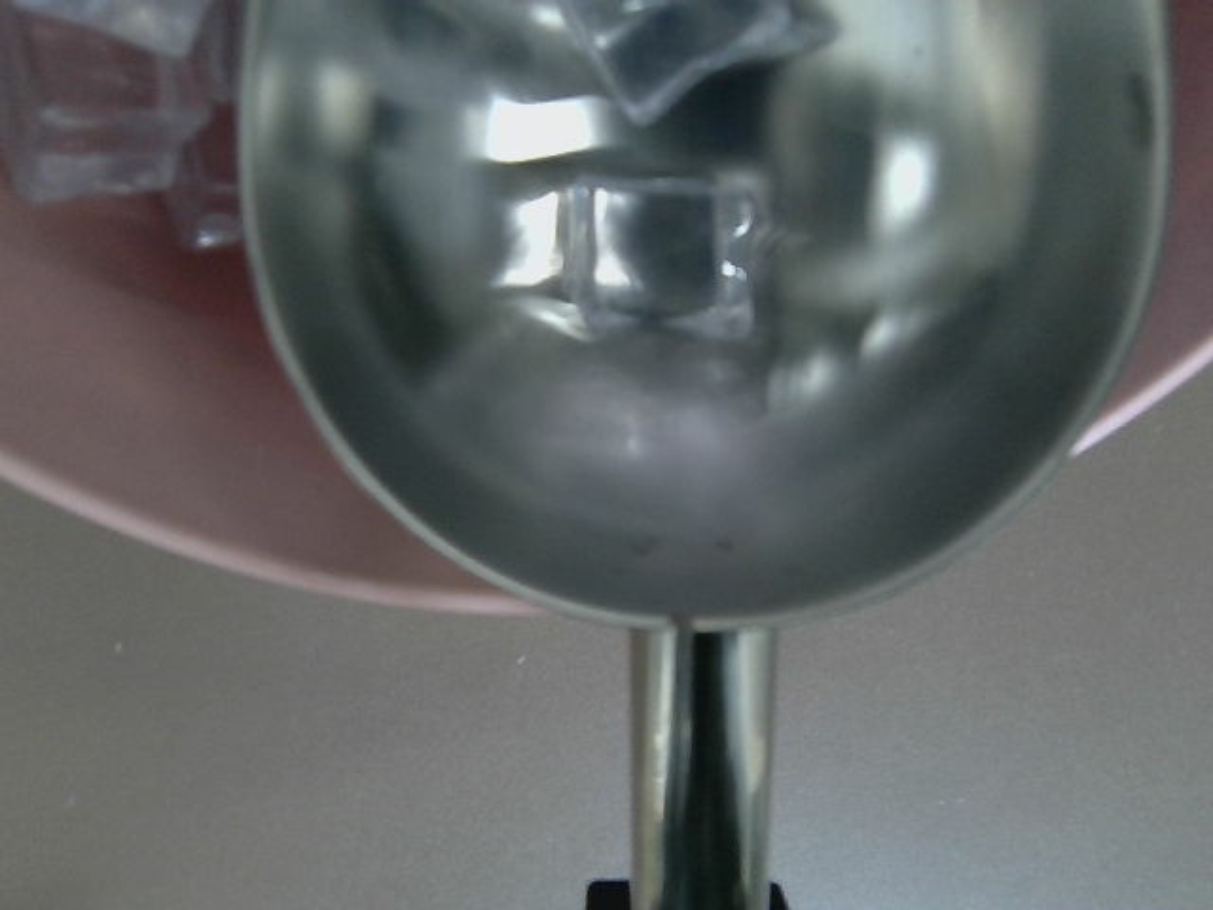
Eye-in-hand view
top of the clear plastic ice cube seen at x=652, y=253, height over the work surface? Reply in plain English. It reaches 7.6 centimetres.
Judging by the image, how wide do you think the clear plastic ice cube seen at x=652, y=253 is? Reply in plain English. Best guess: 2.3 centimetres.
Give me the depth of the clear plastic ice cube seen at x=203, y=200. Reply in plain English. Close to 13.2 centimetres.
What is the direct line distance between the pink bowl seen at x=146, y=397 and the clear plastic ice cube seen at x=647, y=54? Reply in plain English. I'd say 7.4 centimetres.
